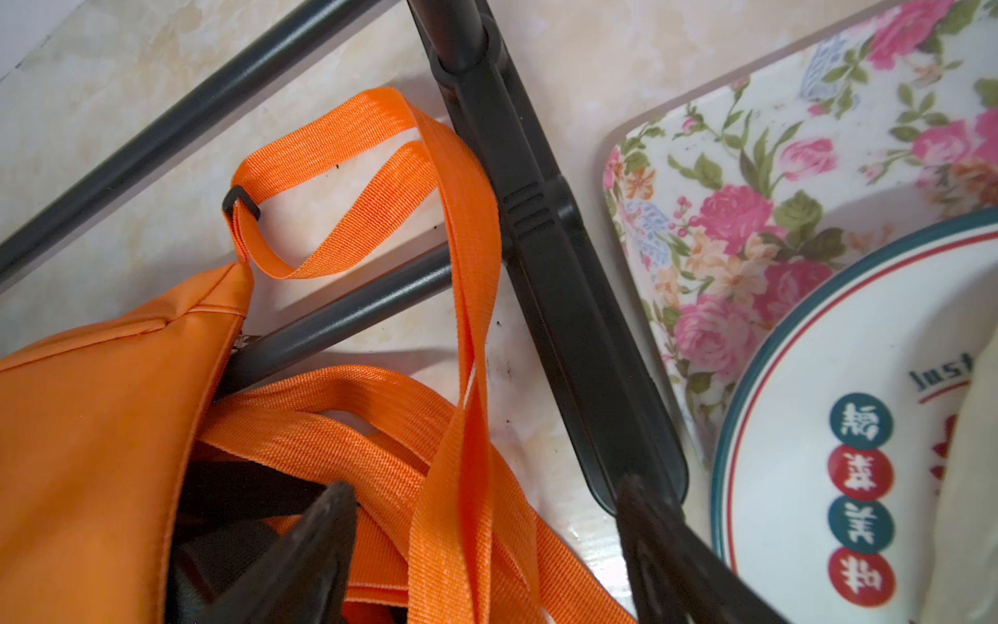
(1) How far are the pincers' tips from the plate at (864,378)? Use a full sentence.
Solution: The plate at (864,378) is located 13.9 centimetres from the end effector's fingertips.
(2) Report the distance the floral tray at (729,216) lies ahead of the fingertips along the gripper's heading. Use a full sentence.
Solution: In the gripper's forward direction, the gap from the tips to the floral tray at (729,216) measures 9.1 centimetres.
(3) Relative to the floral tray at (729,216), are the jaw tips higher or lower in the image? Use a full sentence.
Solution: In the image, the jaw tips appear lower than the floral tray at (729,216).
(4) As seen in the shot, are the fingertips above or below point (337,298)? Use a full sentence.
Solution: In the shot, the fingertips are below point (337,298).
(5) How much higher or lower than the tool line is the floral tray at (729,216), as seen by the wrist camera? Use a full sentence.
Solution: According to the wrist camera, the floral tray at (729,216) sits relative to the claw's center line at 5.0 centimetres up.
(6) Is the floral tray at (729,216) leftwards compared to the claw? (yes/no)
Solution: no
